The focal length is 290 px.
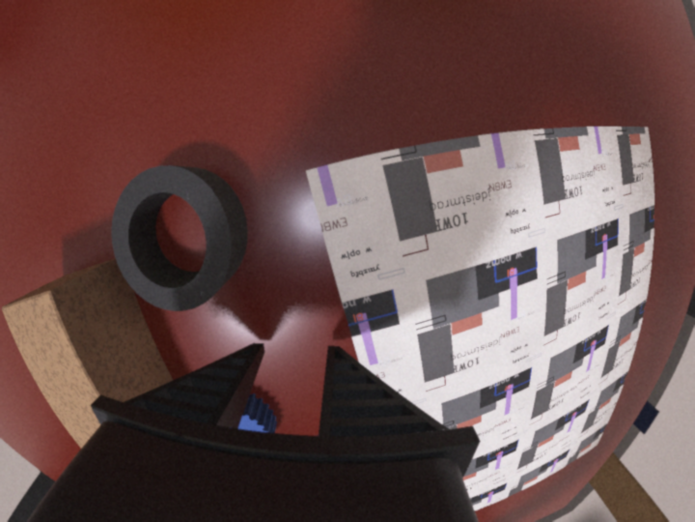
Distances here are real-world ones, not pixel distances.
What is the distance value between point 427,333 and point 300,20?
0.443ft

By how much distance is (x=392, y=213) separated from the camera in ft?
0.334

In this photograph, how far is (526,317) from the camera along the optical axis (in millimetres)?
118

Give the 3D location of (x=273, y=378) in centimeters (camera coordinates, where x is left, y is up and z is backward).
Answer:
(3.3, -5.2, -11.8)

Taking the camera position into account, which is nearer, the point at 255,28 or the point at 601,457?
the point at 255,28

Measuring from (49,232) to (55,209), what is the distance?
0.57 inches

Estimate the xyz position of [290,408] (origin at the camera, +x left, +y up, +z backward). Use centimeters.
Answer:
(2.7, -7.0, -12.3)

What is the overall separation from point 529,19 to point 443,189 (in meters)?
0.100

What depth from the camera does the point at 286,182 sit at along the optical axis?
97mm

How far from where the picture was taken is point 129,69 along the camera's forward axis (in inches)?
3.05

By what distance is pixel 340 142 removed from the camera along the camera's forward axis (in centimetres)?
9.4

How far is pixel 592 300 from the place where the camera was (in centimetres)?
12.0

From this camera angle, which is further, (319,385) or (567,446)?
(567,446)

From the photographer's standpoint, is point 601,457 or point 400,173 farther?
point 601,457

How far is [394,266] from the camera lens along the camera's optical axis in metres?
0.107

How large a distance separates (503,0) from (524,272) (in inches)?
5.02

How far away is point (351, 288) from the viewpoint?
10.8cm

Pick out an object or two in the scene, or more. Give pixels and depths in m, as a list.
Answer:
- box (86, 343): 0.068 m
